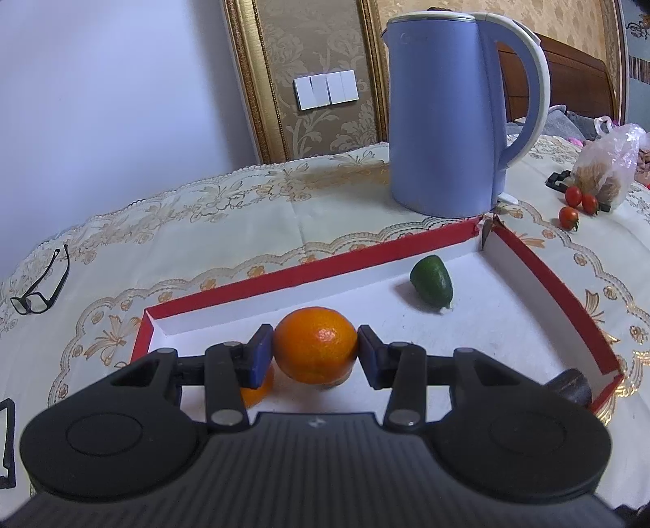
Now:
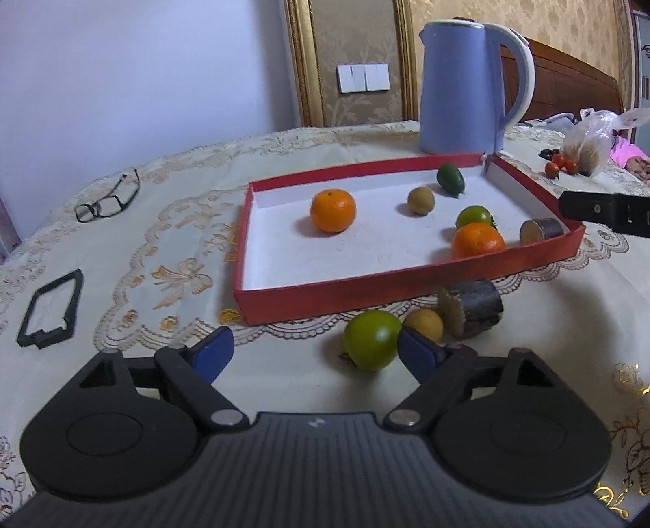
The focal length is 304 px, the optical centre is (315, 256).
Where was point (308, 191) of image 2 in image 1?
[225, 313]
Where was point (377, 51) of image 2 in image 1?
[340, 56]
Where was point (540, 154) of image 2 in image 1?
[548, 183]
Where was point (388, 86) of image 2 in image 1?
[356, 96]
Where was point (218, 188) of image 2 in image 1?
[135, 285]
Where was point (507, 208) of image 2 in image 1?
[512, 317]
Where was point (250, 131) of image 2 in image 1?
[203, 165]
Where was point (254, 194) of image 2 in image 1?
[154, 322]
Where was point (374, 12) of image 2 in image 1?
[333, 10]
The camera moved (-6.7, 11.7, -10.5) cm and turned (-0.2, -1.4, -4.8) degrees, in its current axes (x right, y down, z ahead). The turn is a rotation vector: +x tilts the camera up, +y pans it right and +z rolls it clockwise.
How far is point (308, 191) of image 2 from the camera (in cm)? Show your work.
Same point in image 1: (225, 313)
Lens distortion: small
Corrected for the turn = (225, 313) rotated by (0.2, 1.4, 4.8) degrees = (229, 304)
Shift in y = 304 - 191 = 113 px
Pixels from centre = 304 - 256 = 48 px
Depth = (focal length × move down - pixels from centre × move ahead) / shift = (304 × 11.7 - 48 × (-10.5)) / 113 = (3556.8 - (-504)) / 113 = 4060.8 / 113 = 35.9 cm
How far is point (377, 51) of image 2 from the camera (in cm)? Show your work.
Same point in image 1: (340, 56)
Lens distortion: too large to triangulate
Estimated depth ≈ 79.7 cm
